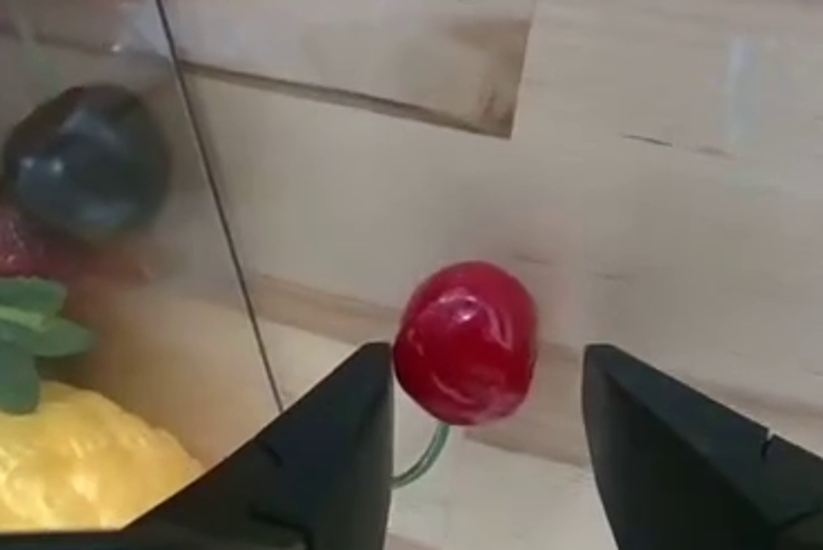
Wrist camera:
The physical width of the red cherry comes out to two centimetres.
